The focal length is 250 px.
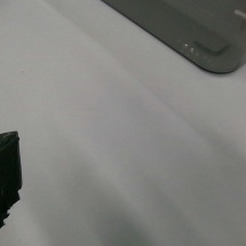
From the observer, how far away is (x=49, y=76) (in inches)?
7.47

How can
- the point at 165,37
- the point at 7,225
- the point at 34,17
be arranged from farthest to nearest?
the point at 34,17 > the point at 165,37 > the point at 7,225

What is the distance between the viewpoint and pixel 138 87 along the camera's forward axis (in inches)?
7.17

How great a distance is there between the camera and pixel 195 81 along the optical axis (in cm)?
18.4

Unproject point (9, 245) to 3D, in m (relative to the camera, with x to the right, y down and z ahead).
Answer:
(-0.060, 0.065, 0.130)

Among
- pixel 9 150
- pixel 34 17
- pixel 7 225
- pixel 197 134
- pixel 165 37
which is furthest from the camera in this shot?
pixel 34 17

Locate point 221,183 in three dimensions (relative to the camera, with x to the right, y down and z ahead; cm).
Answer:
(5.6, 3.5, 14.5)

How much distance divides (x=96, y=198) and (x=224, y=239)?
0.232ft

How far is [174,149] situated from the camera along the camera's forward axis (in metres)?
0.157

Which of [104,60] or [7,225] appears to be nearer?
[7,225]

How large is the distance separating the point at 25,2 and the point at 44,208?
201 mm

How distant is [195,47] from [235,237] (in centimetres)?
13.8

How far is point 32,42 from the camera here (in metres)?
0.210

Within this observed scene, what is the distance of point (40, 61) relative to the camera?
19.8cm

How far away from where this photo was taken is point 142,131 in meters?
0.164

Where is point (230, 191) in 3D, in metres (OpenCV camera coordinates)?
(0.061, 0.039, 0.143)

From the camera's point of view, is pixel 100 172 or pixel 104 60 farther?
pixel 104 60

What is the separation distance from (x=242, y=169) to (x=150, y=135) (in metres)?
0.058

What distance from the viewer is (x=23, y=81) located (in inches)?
7.40

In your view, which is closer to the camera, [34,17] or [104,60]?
[104,60]

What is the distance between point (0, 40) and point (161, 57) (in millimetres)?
140

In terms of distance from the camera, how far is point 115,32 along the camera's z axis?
0.213 metres
